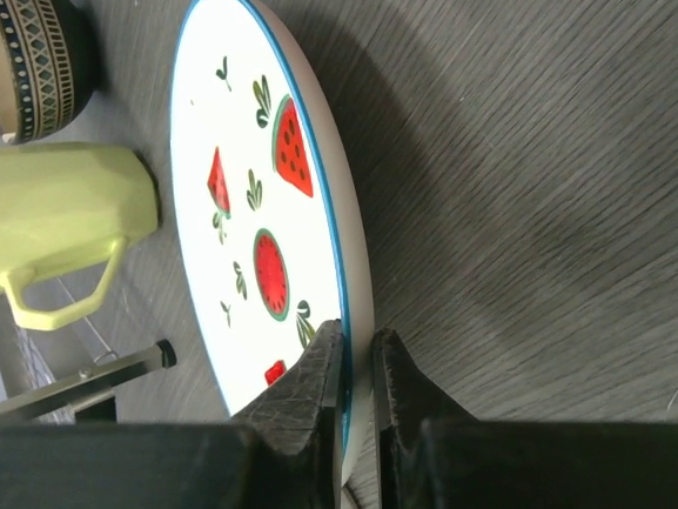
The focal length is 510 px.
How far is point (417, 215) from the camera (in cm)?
18.5
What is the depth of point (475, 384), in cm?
19.0
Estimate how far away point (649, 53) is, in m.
0.120
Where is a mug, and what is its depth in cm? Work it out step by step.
Location: (39, 207)
Edges: (32, 144), (46, 330)
Apparent size = sqrt((46 - 32)^2 + (330 - 144)^2) = 187 px
True size: about 10.7 cm
Depth = focal length * true size / apparent size = 510 * 10.7 / 187 = 29.2 cm
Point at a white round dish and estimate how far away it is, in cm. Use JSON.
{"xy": [264, 194], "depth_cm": 21.8}
